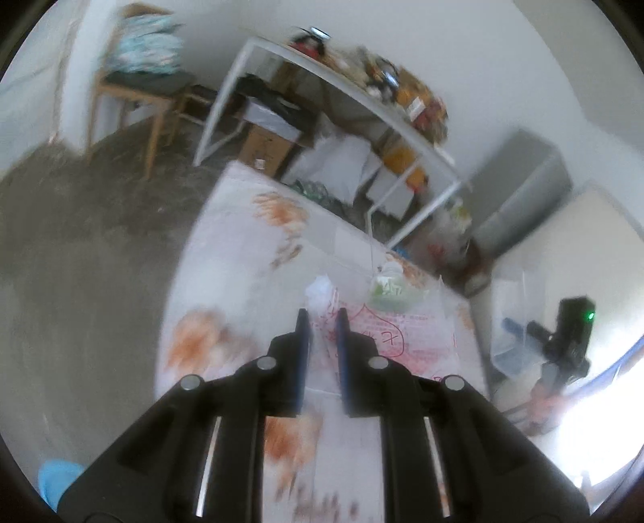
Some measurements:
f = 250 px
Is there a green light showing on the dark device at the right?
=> Yes, a small green light is lit on it.
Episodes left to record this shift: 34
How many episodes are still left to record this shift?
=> There are 34 episodes left to record.
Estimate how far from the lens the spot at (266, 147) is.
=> ~116.5 centimeters.
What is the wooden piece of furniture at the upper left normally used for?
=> It's a chair, normally used for sitting on.
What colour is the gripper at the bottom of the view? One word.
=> Black
